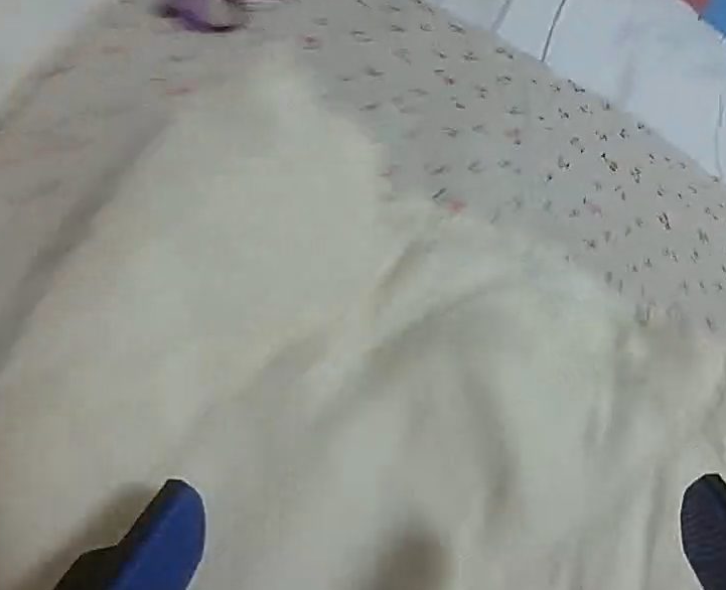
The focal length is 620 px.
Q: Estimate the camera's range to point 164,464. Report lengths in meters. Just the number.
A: 0.166
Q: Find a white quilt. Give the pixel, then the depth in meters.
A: 641,45, 0.641 metres
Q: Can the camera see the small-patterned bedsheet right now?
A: Yes
